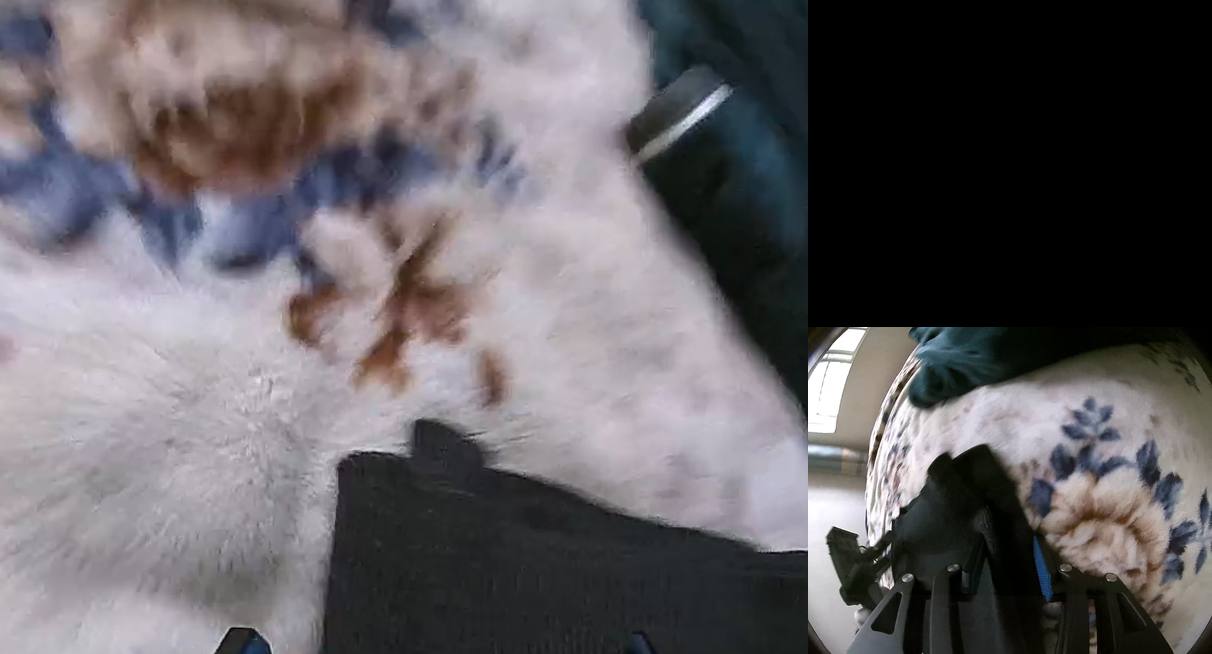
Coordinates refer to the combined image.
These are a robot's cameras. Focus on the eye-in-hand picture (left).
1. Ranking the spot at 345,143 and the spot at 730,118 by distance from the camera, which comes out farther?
the spot at 730,118
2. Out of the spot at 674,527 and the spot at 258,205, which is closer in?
the spot at 258,205
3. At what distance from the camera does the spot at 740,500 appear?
8.5 inches
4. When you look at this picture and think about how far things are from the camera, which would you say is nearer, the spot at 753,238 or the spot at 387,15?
the spot at 387,15
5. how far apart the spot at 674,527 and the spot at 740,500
1.8 inches
